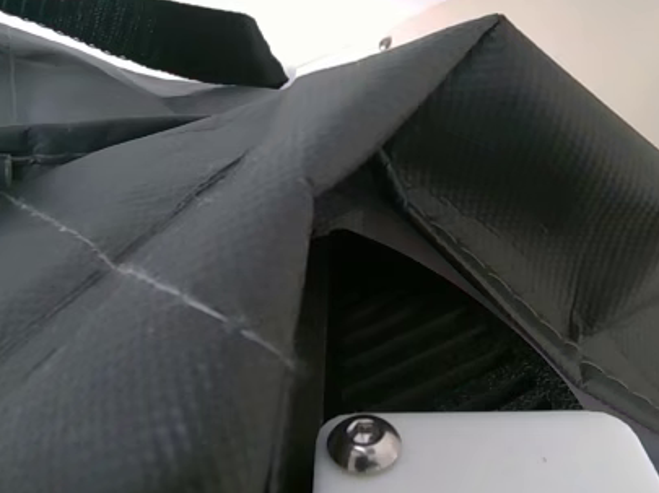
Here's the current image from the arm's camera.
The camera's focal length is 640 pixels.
camera depth of the surface at (428,25): 0.573 meters
camera depth of the surface at (581,33): 0.433 meters
camera depth of the surface at (274,26): 0.656 meters
